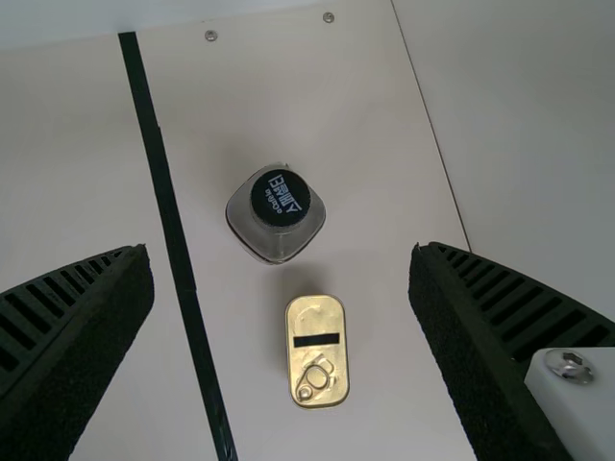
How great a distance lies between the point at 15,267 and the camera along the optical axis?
0.363 m

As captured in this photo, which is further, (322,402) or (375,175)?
(375,175)

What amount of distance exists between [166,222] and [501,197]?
13.26 inches

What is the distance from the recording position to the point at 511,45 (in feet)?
1.021

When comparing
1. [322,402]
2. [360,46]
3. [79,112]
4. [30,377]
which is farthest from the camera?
[360,46]

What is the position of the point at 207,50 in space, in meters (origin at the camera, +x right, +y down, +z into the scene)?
(-0.114, -0.202, 0.422)

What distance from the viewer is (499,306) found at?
8.1 cm

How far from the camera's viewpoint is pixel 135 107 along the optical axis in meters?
0.402

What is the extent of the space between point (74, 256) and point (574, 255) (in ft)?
1.490

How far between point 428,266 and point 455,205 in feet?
1.201

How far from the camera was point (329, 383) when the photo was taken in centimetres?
34.3

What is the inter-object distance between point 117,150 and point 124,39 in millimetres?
127

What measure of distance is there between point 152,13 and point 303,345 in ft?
1.233

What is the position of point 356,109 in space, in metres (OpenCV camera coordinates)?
(0.057, -0.140, 0.437)

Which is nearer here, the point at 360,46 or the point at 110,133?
the point at 110,133

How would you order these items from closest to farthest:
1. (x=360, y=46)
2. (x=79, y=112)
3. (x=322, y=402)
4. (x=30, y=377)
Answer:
(x=30, y=377), (x=322, y=402), (x=79, y=112), (x=360, y=46)

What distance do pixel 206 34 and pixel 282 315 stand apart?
325mm

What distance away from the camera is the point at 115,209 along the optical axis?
1.260ft

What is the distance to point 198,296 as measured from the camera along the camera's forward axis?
38.3 cm

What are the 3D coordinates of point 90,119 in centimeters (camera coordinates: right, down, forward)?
(-22.9, -11.6, 39.4)

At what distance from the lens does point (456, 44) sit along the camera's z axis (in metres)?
0.375

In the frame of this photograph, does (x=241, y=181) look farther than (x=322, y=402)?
Yes

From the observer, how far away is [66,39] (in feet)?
1.316
